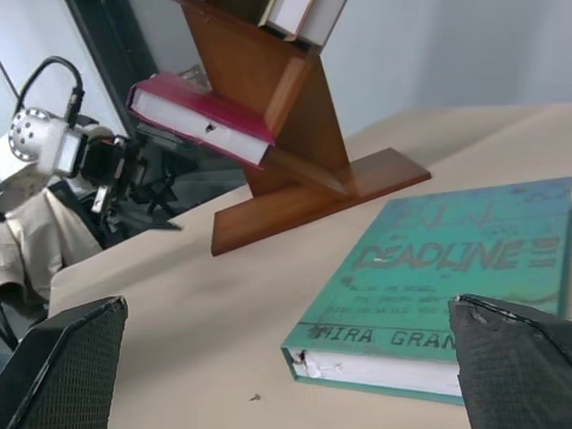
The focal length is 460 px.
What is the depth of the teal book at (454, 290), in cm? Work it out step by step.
Physical span: about 16.2 cm
Endpoints: (322, 290), (565, 290)
Span in pixels = 565 - 322 = 243 px
Distance = focal length * physical span / span in pixels = 460 * 16.2 / 243 = 30.7 cm
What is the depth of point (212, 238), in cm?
65.3
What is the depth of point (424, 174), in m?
0.562
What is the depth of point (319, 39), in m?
0.458
